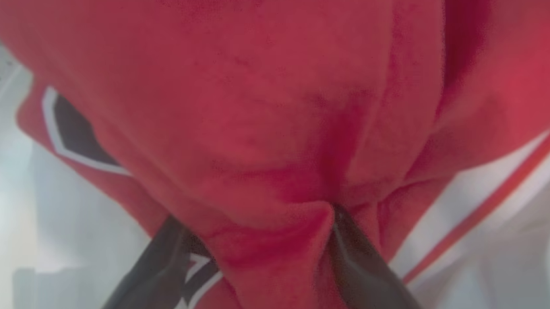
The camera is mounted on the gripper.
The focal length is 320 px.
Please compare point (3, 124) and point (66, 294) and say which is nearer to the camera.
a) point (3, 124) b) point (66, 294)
a
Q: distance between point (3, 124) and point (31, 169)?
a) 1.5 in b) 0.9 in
b
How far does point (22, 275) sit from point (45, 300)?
0.6 in
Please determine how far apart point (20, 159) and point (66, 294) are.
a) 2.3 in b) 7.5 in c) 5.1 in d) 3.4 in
a
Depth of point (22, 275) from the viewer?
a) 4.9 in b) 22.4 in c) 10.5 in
a
